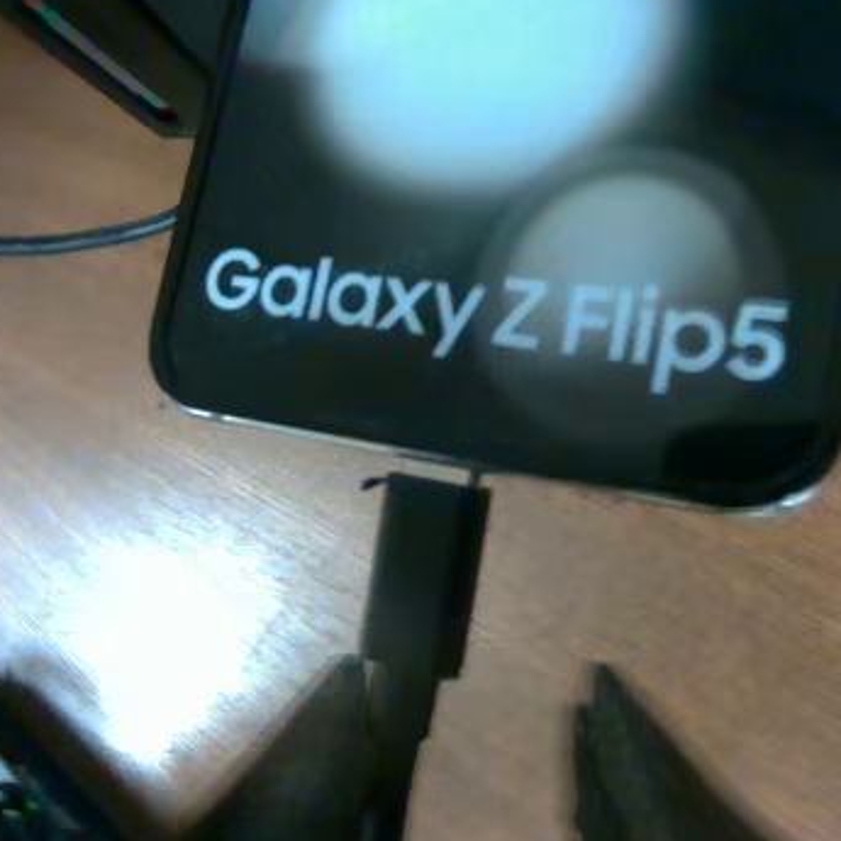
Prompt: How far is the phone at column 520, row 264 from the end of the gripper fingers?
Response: about 5 centimeters

